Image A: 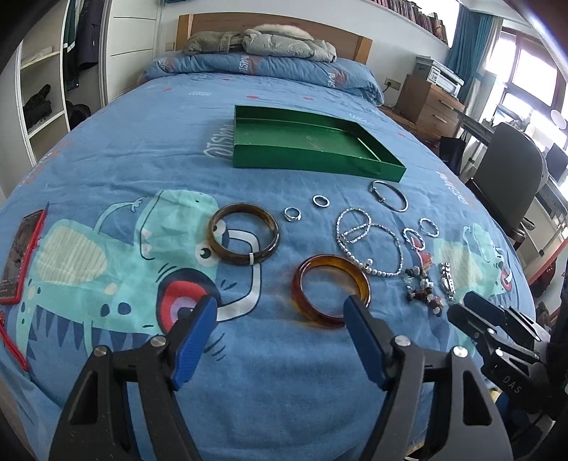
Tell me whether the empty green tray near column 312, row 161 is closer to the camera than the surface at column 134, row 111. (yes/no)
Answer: Yes
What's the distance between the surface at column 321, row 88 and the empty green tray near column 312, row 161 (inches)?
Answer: Around 40.7in
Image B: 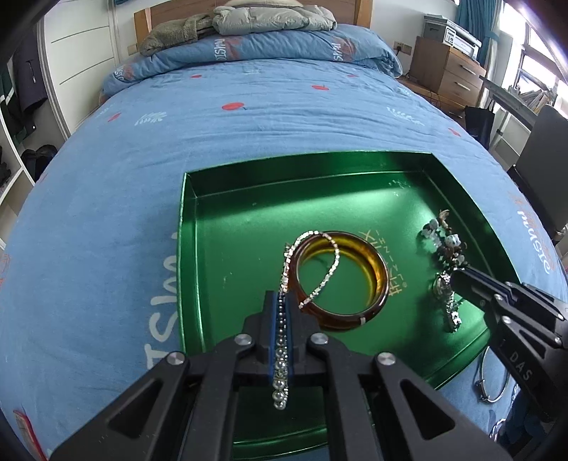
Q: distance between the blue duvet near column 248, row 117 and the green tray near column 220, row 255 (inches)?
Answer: Around 10.2in
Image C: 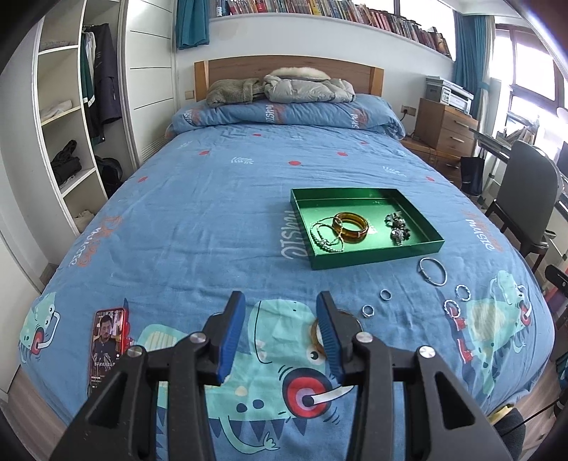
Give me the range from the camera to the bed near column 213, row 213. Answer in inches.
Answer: Around 18.7in
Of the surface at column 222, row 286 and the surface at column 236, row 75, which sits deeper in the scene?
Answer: The surface at column 236, row 75
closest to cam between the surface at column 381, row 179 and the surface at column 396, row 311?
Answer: The surface at column 396, row 311
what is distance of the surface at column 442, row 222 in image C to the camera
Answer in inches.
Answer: Around 18.9in
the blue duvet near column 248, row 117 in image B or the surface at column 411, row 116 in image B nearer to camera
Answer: The blue duvet near column 248, row 117 in image B
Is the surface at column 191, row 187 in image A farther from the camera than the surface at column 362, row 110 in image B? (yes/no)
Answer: No
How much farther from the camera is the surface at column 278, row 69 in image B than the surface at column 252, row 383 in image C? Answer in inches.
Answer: 13.6in
